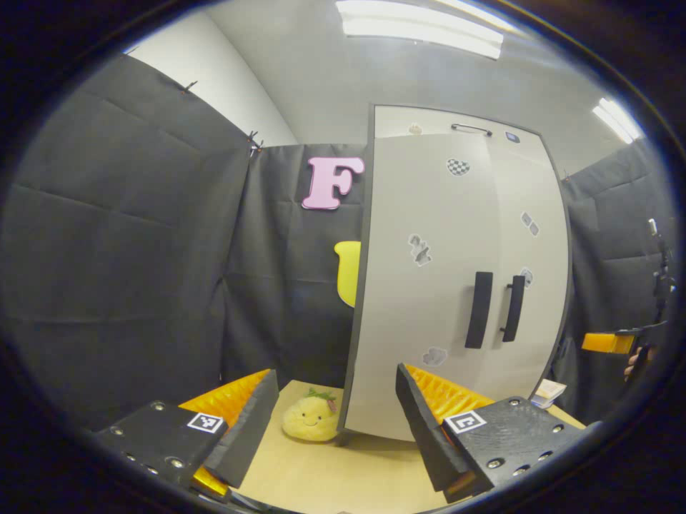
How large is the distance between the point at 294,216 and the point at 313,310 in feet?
1.727

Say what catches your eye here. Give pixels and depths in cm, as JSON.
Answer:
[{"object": "yellow plush toy", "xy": [311, 417], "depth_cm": 50.3}, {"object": "grey shoe cabinet", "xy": [423, 285], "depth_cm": 42.4}]

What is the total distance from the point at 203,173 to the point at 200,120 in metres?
0.328

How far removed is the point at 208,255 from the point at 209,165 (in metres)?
0.504

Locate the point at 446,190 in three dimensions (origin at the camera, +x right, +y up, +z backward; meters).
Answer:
(0.218, 0.157, -0.425)

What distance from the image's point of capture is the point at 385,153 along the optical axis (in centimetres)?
49.8

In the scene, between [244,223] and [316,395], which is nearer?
[316,395]

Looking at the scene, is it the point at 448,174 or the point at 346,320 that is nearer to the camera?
the point at 448,174

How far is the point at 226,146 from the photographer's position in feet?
3.253

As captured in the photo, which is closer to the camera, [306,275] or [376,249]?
[376,249]

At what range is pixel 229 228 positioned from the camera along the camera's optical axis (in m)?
1.042

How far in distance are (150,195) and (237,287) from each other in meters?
0.638

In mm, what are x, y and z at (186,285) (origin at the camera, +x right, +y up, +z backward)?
(-641, -129, -774)

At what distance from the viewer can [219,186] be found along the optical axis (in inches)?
38.10

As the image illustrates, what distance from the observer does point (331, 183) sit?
1120mm

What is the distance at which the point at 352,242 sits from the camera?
3.419 feet

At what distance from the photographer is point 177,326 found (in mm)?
691

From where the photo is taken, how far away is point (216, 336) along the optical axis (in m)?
0.890
